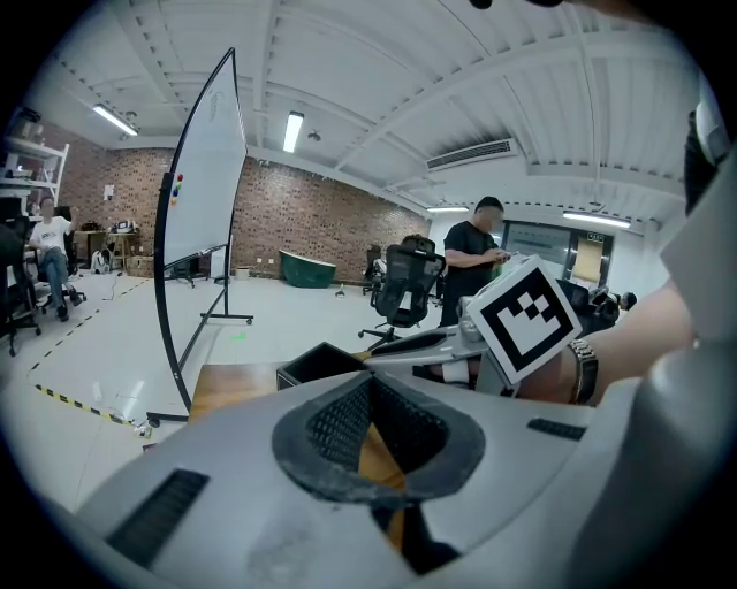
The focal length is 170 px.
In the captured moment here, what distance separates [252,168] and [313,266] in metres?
2.455

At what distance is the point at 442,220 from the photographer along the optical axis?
16.332 feet

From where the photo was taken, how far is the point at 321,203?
11.967 feet

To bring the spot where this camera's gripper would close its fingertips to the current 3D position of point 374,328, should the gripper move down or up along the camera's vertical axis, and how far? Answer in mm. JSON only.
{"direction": "down", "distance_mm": 464}

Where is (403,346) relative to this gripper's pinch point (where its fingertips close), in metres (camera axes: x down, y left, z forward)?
(0.010, -0.030, 0.076)

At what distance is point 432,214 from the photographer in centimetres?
521.5

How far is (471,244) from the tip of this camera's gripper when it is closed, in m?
1.375

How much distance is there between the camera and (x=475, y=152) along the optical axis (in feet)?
5.876

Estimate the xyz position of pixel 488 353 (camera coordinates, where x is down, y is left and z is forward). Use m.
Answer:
(0.048, -0.089, 0.111)

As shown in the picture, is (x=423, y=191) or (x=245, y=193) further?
(x=423, y=191)

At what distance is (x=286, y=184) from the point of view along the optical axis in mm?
3156

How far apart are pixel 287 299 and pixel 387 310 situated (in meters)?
1.838

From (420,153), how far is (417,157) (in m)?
0.095

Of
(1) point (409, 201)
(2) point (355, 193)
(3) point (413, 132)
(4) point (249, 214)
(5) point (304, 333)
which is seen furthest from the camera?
(1) point (409, 201)

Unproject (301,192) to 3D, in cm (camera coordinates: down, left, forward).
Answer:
(-212.8, 148.9, 335.9)

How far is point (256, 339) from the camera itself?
1.473 m

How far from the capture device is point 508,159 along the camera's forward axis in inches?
61.98

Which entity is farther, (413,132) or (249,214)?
(249,214)

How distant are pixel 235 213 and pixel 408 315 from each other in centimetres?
374.6

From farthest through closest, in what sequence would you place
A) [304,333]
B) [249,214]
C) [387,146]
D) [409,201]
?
[409,201] → [249,214] → [387,146] → [304,333]

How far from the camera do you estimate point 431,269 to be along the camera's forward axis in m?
1.433

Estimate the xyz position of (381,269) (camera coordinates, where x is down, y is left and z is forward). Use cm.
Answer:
(-44.2, -26.2, 372.7)

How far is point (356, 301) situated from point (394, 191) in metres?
3.221

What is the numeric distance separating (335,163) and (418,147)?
1.968 metres

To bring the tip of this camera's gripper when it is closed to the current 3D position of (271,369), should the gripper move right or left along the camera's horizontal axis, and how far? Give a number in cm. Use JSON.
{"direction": "left", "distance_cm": 21.0}

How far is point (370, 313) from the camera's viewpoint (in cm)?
283.2
